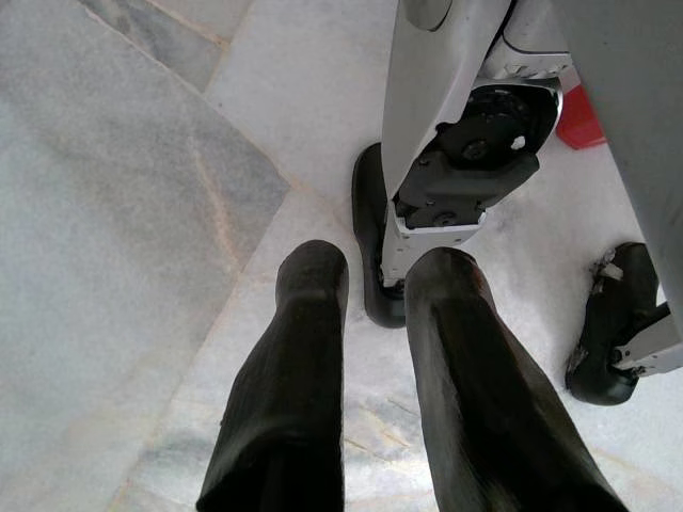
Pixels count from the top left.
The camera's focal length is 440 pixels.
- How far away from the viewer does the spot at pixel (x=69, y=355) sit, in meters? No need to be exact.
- Approximately 0.46 m.
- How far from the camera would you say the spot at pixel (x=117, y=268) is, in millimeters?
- Approximately 468 mm.
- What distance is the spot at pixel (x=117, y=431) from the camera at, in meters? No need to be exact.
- Approximately 0.47 m.
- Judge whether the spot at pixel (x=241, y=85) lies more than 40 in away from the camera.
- No.
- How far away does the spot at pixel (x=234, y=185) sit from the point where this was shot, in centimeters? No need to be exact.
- Approximately 48 cm.
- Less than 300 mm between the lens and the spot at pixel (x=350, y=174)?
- No.
